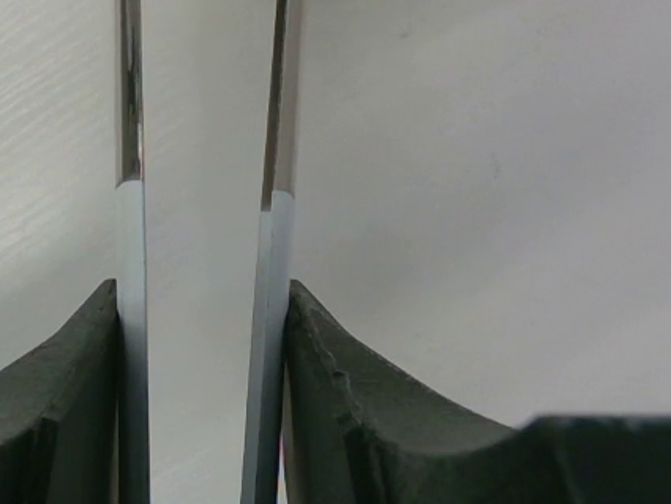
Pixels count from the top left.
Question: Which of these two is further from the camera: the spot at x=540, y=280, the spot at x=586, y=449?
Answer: spot at x=540, y=280

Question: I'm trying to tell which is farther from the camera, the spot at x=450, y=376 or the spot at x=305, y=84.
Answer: spot at x=450, y=376

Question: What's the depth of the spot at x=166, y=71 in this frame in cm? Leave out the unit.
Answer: 23.8

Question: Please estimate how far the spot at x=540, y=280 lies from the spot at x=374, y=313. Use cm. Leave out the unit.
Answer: 7.0

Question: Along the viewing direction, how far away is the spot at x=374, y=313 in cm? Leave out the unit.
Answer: 28.1

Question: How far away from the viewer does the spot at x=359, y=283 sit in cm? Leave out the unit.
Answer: 27.6

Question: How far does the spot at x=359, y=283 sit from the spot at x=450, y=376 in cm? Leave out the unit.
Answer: 5.7

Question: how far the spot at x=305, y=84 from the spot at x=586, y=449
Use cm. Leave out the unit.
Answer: 22.7

